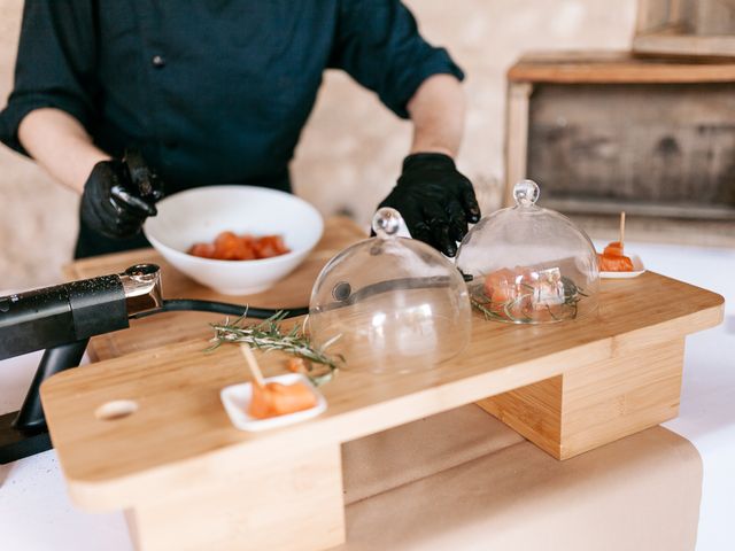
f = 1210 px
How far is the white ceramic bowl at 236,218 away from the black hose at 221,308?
approximately 0.31 m
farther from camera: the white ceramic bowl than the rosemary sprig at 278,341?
yes
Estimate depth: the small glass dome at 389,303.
approximately 1.00 m
